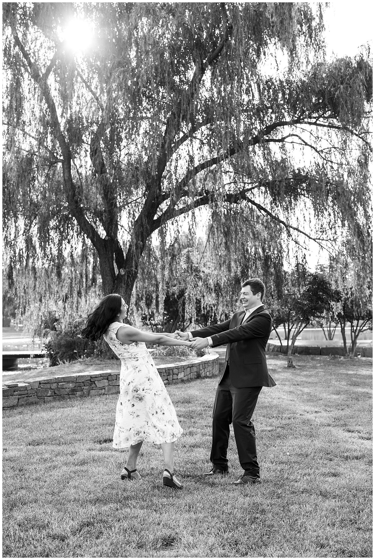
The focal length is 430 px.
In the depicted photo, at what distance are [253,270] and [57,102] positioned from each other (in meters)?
5.93

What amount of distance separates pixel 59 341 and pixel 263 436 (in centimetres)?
980

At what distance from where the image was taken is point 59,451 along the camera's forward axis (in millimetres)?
5051

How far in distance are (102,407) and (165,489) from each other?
406 centimetres

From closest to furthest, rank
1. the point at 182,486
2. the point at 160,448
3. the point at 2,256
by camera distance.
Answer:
the point at 182,486
the point at 160,448
the point at 2,256

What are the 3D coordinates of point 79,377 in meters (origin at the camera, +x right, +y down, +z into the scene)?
(-2.24, 2.02, 8.95)

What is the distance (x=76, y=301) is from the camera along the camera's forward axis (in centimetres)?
1206

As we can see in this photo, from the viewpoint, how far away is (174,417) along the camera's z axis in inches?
163

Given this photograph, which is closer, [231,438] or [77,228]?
[231,438]

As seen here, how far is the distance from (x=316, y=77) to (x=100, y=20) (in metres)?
4.78

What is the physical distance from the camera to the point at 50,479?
4082 mm

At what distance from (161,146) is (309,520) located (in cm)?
735

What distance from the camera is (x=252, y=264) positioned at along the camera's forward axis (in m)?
10.4

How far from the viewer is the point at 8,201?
32.7ft

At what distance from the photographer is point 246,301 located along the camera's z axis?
14.3 ft

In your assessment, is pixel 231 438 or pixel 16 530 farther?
pixel 231 438

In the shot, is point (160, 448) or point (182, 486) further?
point (160, 448)

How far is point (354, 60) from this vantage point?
9.51 m

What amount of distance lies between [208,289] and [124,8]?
7438mm

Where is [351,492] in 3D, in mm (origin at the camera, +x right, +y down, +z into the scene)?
(1400, 1814, 3672)

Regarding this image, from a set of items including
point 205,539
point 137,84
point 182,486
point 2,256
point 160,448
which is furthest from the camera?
point 2,256

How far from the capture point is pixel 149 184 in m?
9.36

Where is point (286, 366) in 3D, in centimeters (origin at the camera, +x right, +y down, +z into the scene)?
(360, 314, 1556)
